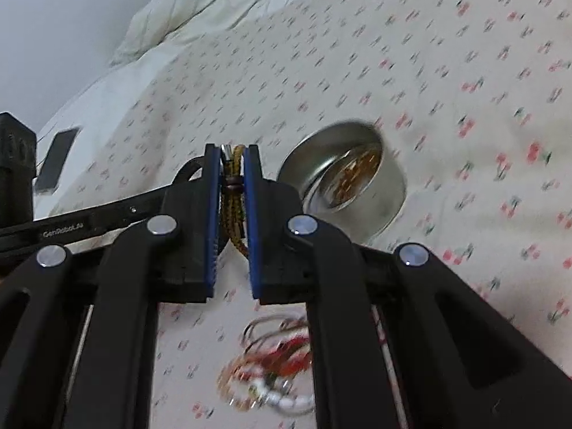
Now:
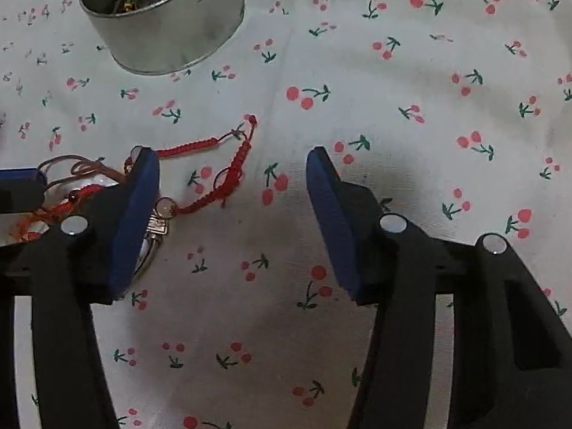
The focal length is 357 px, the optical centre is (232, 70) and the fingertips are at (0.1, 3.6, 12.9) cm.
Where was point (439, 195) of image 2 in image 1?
[547, 307]
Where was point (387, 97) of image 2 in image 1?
[513, 244]
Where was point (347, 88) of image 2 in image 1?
[485, 243]
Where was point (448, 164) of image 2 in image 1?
[556, 283]
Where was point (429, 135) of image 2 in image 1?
[542, 265]
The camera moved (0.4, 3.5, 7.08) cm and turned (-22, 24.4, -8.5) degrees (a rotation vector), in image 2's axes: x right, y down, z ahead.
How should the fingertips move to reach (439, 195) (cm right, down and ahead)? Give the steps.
Same point in image 1: (547, 307)
Lens distortion: too large to triangulate
Estimated depth ≈ 11.0 cm
Right of the camera ≈ 7.7 cm
Down from the camera ≈ 4.6 cm
From the fingertips = (right, down, depth) − fingertips = (7.7, 4.6, 11.0) − (0.1, 3.6, 12.9) = (7.6, 1.0, -1.9) cm
Is that point where the fingertips would close? no
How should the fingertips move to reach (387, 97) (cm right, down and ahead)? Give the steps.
Same point in image 1: (513, 244)
Lens distortion: too large to triangulate
Estimated depth ≈ 14.1 cm
Right of the camera ≈ 6.6 cm
Down from the camera ≈ 1.1 cm
From the fingertips = (right, down, depth) − fingertips = (6.6, 1.1, 14.1) − (0.1, 3.6, 12.9) = (6.5, -2.5, 1.2) cm
Is that point where the fingertips would close? no
